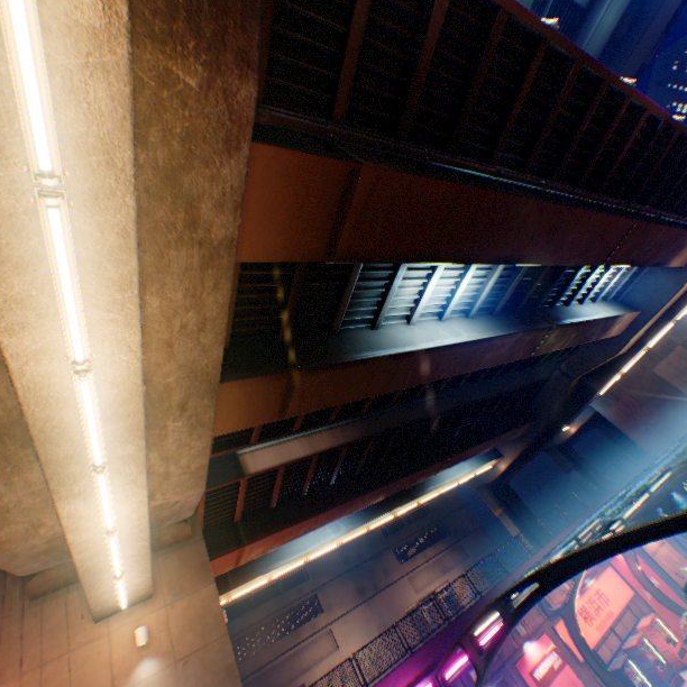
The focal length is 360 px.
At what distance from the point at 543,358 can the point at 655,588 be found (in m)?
14.0

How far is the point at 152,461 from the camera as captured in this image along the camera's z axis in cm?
807

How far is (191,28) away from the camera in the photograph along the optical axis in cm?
381

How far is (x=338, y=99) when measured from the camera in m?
6.98

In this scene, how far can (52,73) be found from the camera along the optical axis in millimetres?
3056

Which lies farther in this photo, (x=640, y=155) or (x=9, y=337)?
(x=640, y=155)

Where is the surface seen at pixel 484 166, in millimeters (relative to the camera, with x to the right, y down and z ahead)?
(3837, -4831, 9697)

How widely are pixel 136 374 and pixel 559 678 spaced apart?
22.6m

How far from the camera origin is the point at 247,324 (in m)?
10.0

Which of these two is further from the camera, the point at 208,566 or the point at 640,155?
the point at 640,155

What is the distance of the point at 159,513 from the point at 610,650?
23.0 meters

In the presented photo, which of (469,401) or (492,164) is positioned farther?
(469,401)

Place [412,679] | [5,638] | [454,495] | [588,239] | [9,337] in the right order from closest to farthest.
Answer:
1. [9,337]
2. [5,638]
3. [588,239]
4. [412,679]
5. [454,495]

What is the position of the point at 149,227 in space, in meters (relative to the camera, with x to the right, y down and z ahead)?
(-2.62, -1.58, 4.83)

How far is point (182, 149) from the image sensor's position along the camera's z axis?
4.43 m

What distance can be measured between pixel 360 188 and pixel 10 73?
5.21 metres

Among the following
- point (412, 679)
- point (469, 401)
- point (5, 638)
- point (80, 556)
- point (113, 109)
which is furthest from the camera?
point (469, 401)

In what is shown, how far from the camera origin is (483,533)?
45.0 m

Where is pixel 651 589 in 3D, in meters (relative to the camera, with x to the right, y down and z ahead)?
(17.30, 13.81, 20.36)

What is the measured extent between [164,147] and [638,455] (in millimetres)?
63291

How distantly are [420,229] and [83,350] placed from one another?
281 inches

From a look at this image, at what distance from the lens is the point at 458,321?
1495 cm

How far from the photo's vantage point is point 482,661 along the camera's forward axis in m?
12.7
